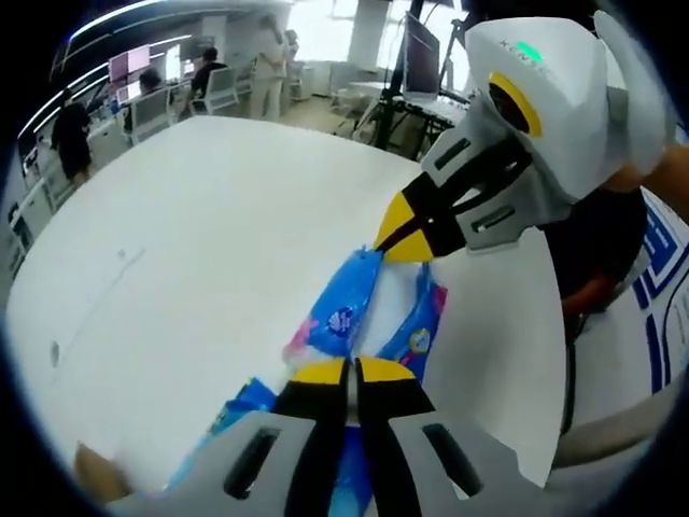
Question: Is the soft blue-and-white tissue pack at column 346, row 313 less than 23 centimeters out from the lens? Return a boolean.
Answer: true

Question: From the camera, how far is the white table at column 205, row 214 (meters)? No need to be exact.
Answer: roughly 0.26 meters

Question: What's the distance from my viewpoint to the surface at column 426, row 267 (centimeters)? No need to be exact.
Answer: roughly 17 centimeters

